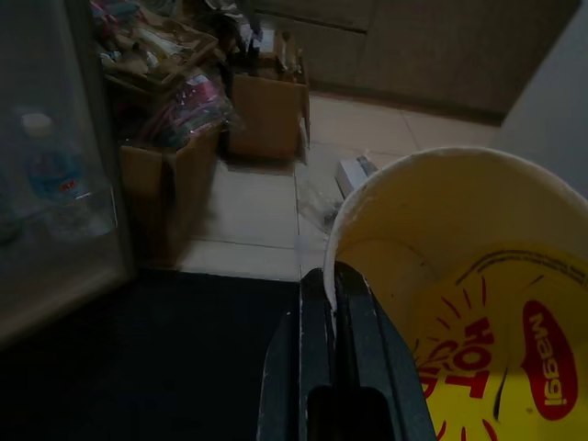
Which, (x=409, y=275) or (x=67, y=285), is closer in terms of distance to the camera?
(x=409, y=275)

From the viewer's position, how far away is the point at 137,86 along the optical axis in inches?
29.51

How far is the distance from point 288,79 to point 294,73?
0.05 metres

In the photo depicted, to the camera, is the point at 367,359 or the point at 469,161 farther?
the point at 469,161

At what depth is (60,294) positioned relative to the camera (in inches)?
28.80

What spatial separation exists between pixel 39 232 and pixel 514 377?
0.57 metres

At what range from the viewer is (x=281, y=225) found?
3.617 feet

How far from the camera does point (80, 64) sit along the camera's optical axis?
0.48m

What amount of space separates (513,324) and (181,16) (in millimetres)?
1137

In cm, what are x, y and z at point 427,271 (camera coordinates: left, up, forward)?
(-5.4, -2.2, 14.8)

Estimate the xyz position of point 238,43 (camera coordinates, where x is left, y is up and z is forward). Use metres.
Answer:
(0.158, 0.501, 1.070)

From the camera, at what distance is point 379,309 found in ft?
0.26

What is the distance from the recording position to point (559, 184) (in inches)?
4.27

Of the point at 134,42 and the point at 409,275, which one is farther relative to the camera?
the point at 134,42

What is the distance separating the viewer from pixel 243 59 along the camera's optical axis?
3.557 ft

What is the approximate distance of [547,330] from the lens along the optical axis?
117 mm

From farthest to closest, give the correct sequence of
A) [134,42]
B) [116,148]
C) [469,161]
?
[134,42] → [116,148] → [469,161]

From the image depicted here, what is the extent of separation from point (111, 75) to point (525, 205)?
0.81 metres

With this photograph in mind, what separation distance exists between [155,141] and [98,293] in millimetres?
352

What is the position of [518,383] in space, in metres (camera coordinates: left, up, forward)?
(-0.072, -0.053, 0.118)

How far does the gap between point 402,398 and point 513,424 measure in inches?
2.91

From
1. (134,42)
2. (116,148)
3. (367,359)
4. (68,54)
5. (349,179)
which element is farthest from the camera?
(349,179)

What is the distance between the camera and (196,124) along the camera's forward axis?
812mm
